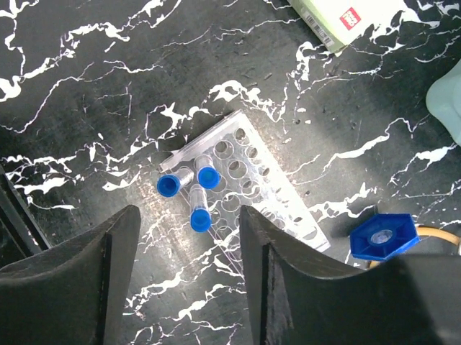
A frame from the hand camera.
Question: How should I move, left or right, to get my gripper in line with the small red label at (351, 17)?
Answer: right

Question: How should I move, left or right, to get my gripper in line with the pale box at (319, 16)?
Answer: right

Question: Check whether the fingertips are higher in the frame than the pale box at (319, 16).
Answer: no

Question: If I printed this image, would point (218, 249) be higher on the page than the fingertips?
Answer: no

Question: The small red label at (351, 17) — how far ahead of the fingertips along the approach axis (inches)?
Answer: 5.8in

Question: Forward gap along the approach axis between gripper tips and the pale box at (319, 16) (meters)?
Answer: 0.151m

